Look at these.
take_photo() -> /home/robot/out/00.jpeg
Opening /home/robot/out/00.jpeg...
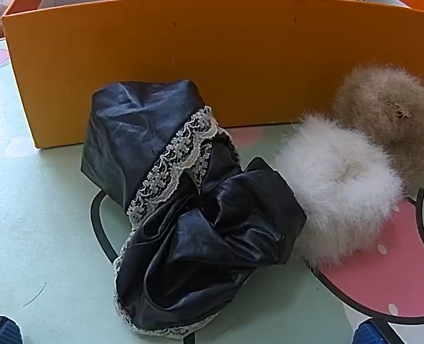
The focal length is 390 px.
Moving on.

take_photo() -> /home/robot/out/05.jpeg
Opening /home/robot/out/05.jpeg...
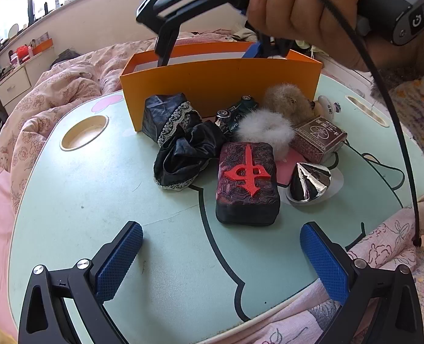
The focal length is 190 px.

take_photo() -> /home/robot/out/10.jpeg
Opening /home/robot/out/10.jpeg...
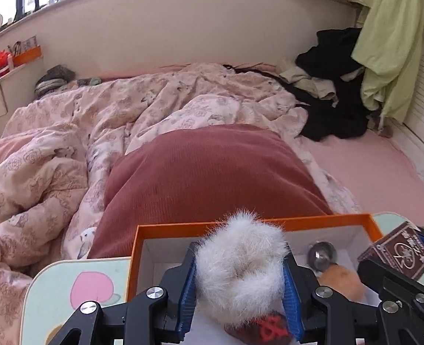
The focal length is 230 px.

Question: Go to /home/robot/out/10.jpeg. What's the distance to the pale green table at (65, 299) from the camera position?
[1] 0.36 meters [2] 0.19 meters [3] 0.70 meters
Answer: 2

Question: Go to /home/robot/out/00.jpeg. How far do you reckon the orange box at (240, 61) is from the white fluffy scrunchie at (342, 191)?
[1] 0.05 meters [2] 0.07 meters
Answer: 2

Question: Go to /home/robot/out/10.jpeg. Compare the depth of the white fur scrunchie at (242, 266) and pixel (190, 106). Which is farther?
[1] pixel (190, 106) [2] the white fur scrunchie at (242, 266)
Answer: 1

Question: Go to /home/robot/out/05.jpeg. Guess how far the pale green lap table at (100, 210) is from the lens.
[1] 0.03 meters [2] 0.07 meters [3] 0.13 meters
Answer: 3

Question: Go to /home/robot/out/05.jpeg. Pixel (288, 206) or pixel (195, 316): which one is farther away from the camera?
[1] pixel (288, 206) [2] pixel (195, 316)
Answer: 1

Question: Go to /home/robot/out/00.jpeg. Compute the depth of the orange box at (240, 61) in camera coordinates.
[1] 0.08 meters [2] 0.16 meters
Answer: 2

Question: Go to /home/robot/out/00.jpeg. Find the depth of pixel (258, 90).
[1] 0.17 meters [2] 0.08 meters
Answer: 1

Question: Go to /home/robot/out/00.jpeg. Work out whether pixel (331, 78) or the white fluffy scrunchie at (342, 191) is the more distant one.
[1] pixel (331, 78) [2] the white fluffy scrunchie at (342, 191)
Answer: 1

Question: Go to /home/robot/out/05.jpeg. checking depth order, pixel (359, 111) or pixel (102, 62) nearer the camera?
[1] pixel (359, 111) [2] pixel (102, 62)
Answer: 1

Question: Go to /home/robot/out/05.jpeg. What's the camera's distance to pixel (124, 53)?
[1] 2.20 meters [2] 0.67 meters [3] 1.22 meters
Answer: 2

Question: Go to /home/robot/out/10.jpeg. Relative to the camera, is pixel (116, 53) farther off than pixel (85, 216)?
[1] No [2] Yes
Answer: 2

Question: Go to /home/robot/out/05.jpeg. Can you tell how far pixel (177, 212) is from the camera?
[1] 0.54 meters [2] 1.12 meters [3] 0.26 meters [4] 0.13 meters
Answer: 4

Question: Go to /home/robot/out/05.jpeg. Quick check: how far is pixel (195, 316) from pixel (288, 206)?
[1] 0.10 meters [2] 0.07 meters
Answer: 1

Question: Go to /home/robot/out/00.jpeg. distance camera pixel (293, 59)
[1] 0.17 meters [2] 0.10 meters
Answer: 1

